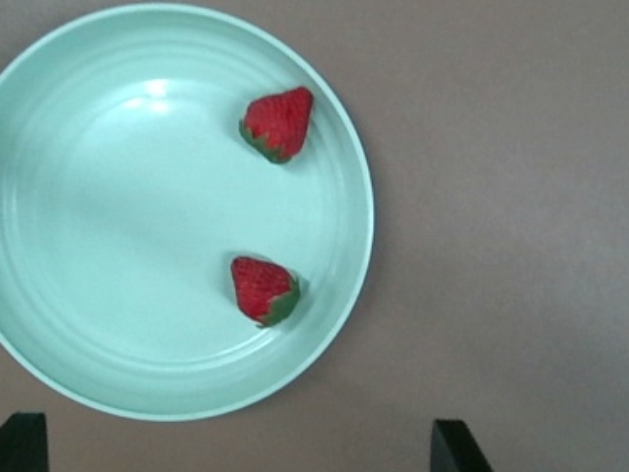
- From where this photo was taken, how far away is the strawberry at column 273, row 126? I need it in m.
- 0.298 metres
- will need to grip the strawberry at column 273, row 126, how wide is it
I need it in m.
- 0.029 metres
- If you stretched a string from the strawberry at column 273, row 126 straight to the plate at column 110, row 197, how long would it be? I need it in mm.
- 93 millimetres
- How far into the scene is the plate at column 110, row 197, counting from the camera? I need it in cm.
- 32.7 centimetres
